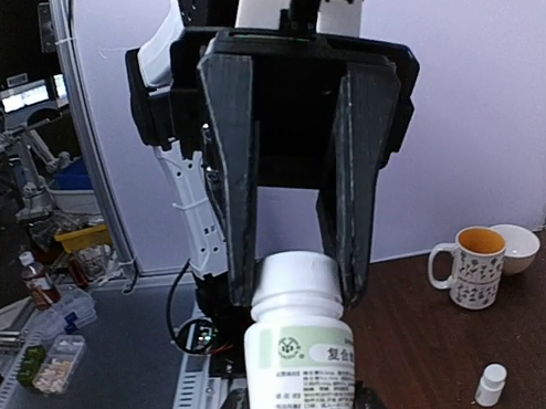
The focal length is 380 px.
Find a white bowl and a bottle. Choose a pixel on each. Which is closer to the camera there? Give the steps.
White bowl: pixel (521, 242), depth ≈ 64.3 cm
Bottle: pixel (300, 366), depth ≈ 8.1 cm
Depths: 8.1 < 64.3
Answer: bottle
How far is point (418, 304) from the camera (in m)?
0.620
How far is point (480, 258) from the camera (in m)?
0.527
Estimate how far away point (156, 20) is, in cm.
58.0
